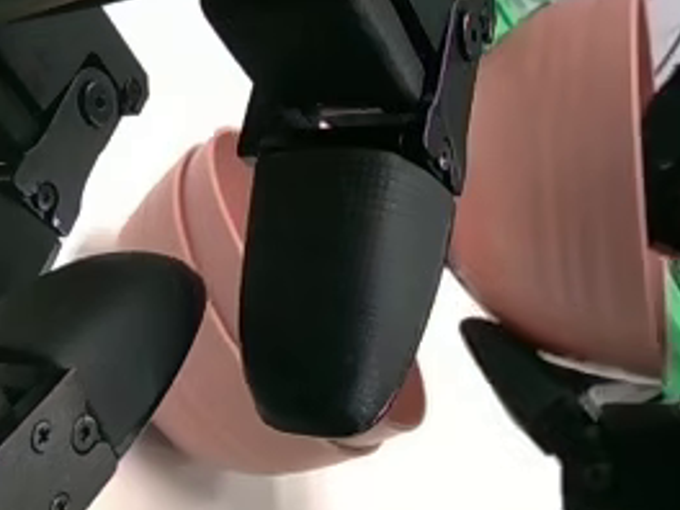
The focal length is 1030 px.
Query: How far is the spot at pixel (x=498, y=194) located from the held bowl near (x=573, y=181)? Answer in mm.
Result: Around 24 mm.
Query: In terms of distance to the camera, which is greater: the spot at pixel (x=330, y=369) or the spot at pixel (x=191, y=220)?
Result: The spot at pixel (x=191, y=220).
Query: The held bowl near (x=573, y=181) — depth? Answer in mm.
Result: Around 263 mm.
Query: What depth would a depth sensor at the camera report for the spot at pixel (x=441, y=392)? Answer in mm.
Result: Around 613 mm.
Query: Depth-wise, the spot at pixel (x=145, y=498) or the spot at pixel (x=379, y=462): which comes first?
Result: The spot at pixel (x=145, y=498).
